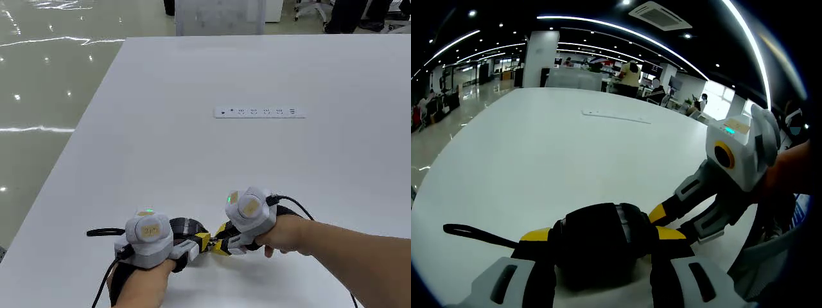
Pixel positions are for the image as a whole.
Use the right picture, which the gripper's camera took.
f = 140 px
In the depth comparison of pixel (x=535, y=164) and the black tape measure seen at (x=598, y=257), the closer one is the black tape measure seen at (x=598, y=257).
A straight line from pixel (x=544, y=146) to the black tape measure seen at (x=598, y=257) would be twenty-five centimetres long.
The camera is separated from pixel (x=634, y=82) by two hundred forty-eight centimetres.
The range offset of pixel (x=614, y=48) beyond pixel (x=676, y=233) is four hundred seventy-seven centimetres.
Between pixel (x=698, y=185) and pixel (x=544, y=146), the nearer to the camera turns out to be pixel (x=698, y=185).
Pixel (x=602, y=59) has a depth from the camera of five hundred twenty-two centimetres.
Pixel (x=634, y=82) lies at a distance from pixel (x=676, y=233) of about two hundred ninety-eight centimetres.
